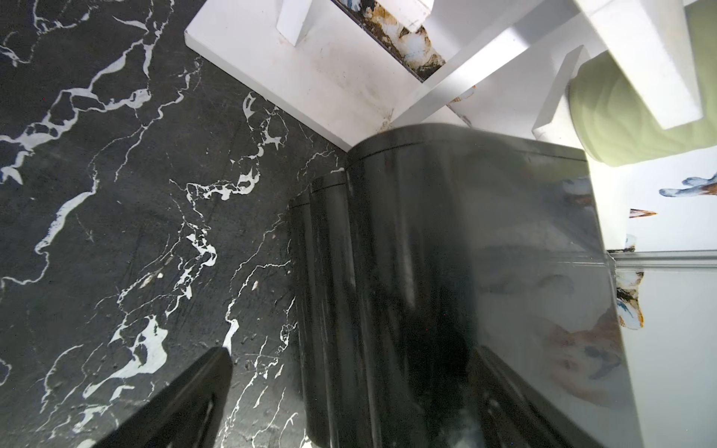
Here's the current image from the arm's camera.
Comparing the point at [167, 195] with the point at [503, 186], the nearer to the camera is the point at [503, 186].
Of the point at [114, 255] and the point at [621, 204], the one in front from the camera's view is the point at [114, 255].
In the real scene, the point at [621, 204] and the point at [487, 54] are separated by 20.4 centimeters, point to point.
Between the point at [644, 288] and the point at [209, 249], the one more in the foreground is the point at [209, 249].
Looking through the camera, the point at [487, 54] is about 21.1 centimeters away.
